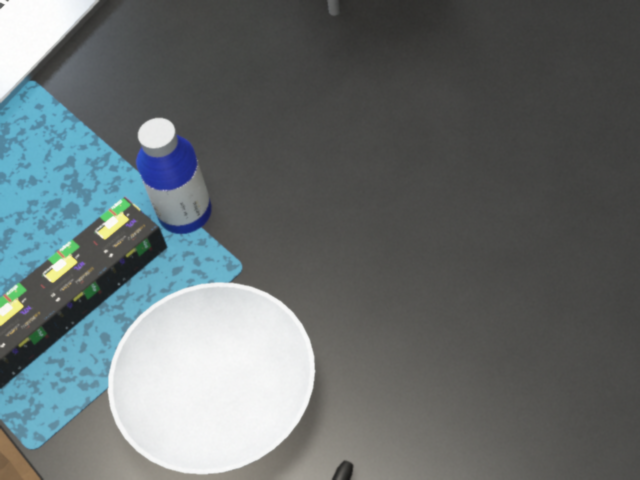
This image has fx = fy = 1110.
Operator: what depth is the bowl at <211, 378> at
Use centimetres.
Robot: 91.2
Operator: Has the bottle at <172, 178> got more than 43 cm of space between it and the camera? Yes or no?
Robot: yes
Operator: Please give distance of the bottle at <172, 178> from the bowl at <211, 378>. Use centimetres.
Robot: 16.8
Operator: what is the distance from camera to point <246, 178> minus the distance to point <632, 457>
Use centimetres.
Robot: 17.1
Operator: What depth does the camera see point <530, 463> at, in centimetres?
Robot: 85.4
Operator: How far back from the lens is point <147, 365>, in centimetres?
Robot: 90.4
